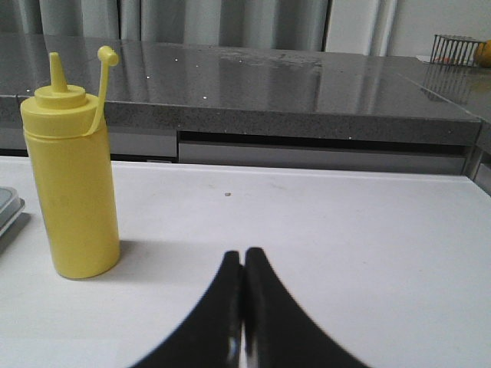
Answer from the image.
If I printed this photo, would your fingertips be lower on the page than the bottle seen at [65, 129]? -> Yes
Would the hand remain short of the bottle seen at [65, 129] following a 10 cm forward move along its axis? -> Yes
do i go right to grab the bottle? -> No
